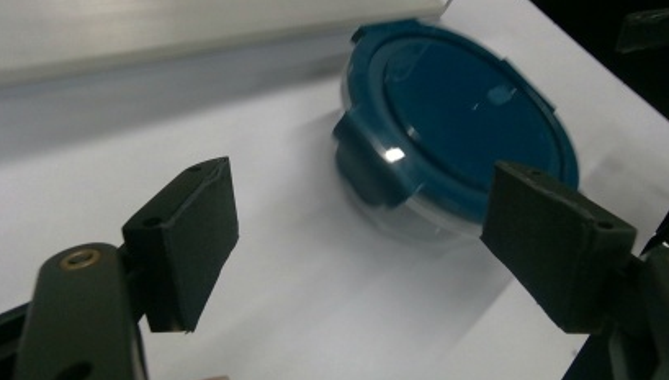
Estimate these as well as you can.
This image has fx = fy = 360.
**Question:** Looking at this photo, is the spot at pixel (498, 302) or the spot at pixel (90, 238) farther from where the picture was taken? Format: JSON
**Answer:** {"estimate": "spot at pixel (498, 302)"}

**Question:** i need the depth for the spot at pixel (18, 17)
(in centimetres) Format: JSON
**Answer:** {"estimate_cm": 19.6}

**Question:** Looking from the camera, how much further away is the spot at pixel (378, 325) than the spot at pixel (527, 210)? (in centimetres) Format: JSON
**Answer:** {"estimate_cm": 9.8}

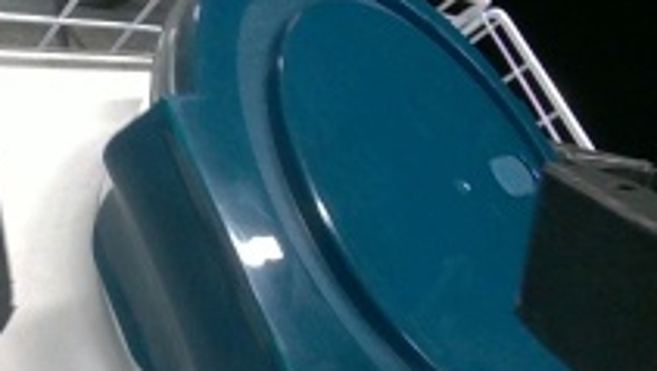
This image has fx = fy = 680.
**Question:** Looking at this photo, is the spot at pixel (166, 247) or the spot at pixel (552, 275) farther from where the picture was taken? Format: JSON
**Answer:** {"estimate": "spot at pixel (166, 247)"}

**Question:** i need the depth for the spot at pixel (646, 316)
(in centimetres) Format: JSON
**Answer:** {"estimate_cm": 8.9}

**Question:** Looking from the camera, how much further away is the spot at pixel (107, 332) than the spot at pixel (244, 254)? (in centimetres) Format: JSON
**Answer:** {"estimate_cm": 17.3}

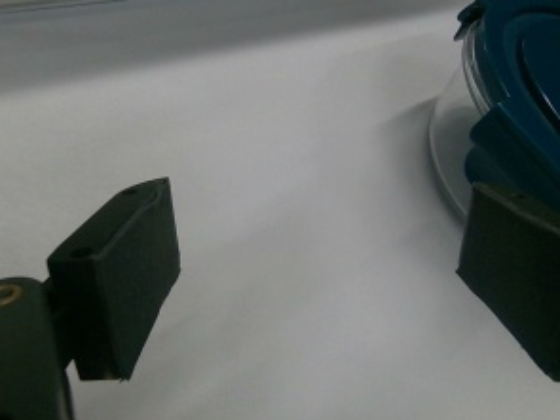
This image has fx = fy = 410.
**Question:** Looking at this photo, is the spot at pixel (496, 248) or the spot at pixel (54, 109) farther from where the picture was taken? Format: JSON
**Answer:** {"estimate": "spot at pixel (54, 109)"}

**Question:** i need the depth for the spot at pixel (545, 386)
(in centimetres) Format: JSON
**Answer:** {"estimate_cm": 17.5}

